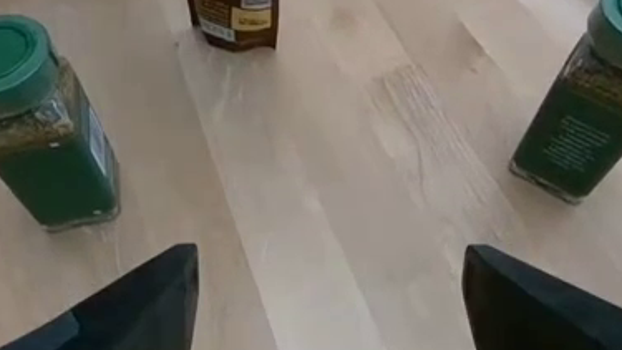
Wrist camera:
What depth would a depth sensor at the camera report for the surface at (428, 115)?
It's roughly 32.3 cm from the lens.
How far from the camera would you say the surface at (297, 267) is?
26.8 cm or so.
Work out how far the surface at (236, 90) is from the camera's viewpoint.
About 33.1 cm.
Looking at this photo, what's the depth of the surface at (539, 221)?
About 28.5 cm.
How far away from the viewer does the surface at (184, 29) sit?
36.2 cm from the camera.
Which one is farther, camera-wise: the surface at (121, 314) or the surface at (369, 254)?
The surface at (369, 254) sits farther back.
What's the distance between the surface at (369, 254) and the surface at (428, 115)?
Approximately 9.9 cm.
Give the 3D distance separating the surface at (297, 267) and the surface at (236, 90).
Around 12.3 cm.
